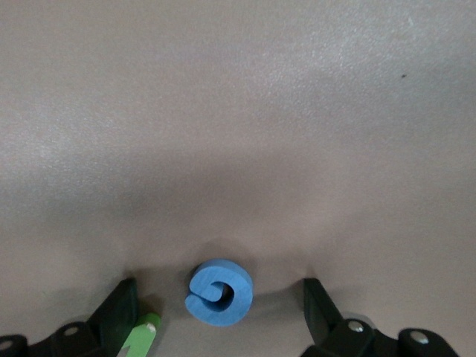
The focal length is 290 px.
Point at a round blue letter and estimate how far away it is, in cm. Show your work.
Location: (220, 291)
Edges: (210, 324), (231, 261)
Size in pixels = √((231 - 210)² + (324 - 261)²) = 66 px
True size ≈ 3.3 cm
Depth = focal length × true size / size in pixels = 290 × 3.3 / 66 = 14.5 cm
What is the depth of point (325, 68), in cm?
12.4
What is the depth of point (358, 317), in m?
0.145
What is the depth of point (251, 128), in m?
0.130
